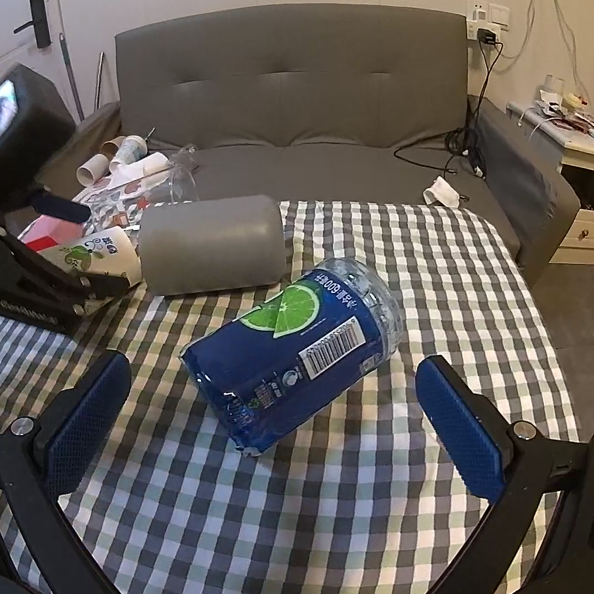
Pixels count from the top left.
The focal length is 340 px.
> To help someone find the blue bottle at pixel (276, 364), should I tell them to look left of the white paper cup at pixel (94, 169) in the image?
No
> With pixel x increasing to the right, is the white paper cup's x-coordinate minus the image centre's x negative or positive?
Negative
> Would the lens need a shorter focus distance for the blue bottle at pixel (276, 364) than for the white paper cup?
Yes
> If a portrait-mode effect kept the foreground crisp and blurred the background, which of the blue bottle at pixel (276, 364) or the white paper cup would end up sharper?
The blue bottle
